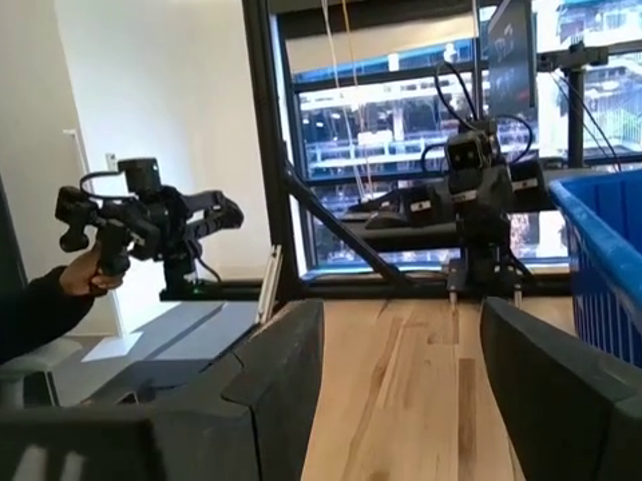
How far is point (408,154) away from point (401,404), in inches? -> 122.0 inches
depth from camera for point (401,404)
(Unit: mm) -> 462 millimetres
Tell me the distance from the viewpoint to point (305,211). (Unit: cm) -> 85.0 centimetres
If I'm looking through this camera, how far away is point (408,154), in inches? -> 133.0 inches
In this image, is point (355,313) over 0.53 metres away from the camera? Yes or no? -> yes
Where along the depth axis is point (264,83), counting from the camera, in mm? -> 764 millimetres
